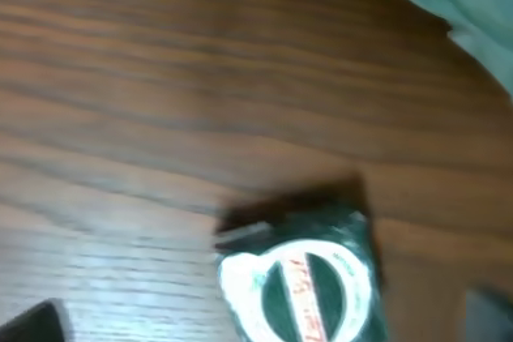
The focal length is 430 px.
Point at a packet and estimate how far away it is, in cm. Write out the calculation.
Pixel: (299, 286)
Endpoints: (231, 310), (375, 270)
Span in pixels = √((375 - 231)² + (310 - 270)²) = 149 px
True span ≈ 6.2 cm
Depth = focal length · true span / span in pixels = 430 · 6.2 / 149 = 17.9 cm
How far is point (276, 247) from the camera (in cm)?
17.1
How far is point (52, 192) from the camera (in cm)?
17.9
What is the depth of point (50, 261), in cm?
18.5
